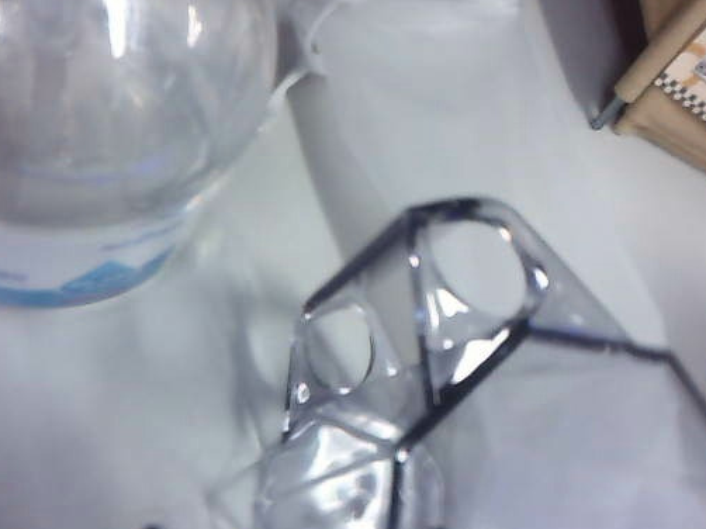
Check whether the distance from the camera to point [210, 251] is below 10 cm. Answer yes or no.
no
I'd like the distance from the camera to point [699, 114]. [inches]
Depth: 11 in.
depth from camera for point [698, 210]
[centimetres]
I'd say 31 cm.
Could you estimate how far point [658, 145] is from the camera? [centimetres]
That's 30 cm.
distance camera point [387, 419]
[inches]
Somewhere near 8 in.
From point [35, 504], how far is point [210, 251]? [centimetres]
Somewhere around 8 cm.
